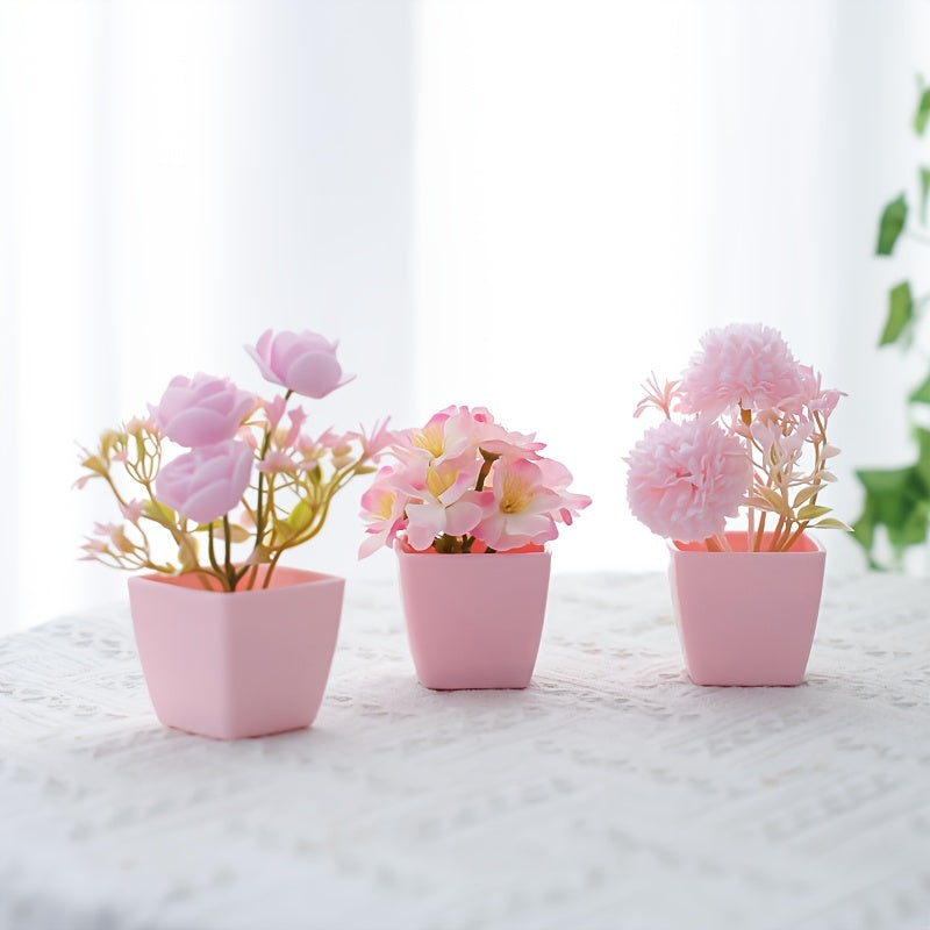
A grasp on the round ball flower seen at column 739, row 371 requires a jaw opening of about 4.9 centimetres.
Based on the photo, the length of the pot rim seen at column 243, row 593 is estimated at 8.3 centimetres.
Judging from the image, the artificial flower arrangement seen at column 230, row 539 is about 14.7 centimetres long.
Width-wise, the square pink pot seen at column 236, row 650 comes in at 5.4 centimetres.
